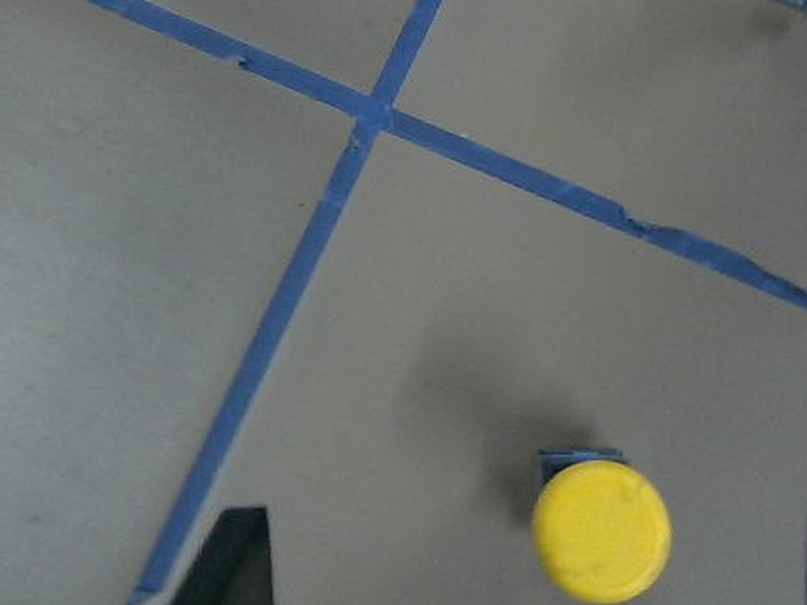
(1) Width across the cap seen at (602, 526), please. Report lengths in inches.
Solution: 1.5
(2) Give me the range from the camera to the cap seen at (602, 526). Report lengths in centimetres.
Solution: 25.1
